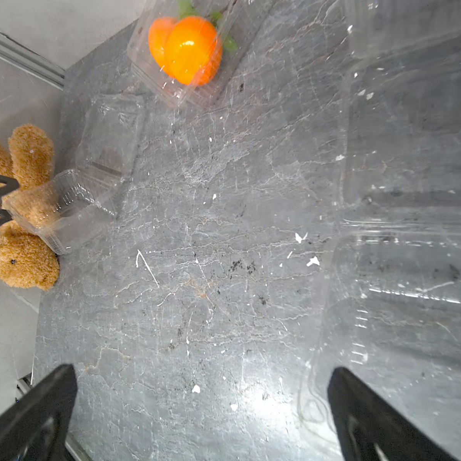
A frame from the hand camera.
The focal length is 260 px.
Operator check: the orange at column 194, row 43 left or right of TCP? Left
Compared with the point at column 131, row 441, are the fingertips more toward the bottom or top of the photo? Top
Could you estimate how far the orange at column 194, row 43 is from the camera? ~0.264 metres
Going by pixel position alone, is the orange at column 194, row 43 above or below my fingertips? Above
